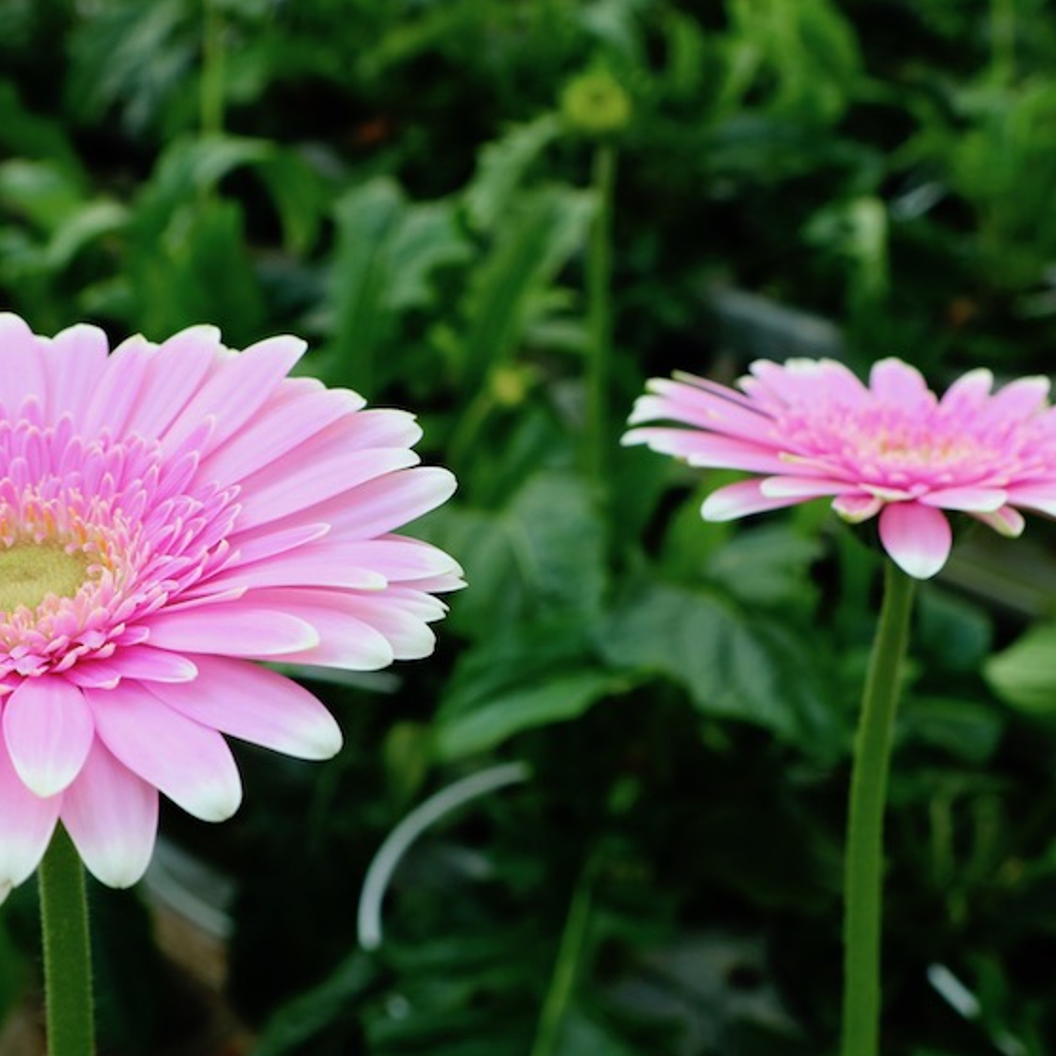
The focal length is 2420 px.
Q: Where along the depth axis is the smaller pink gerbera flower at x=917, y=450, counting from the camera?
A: 0.391 m.
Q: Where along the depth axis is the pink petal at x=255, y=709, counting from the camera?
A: 0.319 m.
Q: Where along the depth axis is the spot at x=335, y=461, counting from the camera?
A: 0.345 m.
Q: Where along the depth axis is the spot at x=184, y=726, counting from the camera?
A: 0.316 m.
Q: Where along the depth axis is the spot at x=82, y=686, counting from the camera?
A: 0.321 m.
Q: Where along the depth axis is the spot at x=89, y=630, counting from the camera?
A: 0.326 m.
